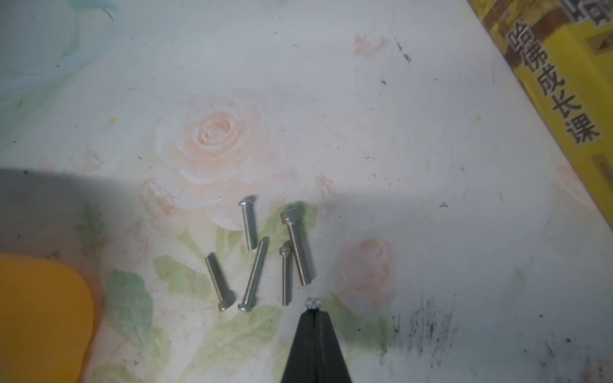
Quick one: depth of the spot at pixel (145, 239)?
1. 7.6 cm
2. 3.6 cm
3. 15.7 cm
3

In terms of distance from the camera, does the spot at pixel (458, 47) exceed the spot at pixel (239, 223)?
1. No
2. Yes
2

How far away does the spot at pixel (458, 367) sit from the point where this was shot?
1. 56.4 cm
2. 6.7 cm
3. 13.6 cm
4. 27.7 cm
3

